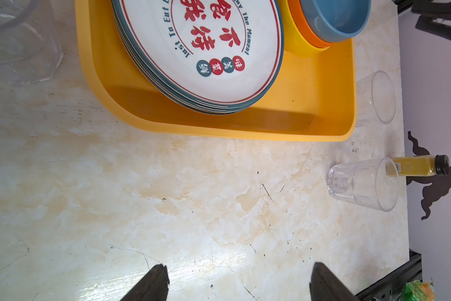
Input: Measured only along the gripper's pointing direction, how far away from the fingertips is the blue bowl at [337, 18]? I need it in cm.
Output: 28.4
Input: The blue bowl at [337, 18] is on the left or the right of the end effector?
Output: right
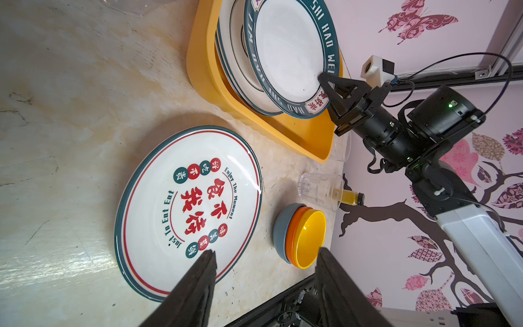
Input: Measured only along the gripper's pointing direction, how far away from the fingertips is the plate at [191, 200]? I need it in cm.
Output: 12.7
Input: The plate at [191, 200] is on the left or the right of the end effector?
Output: left
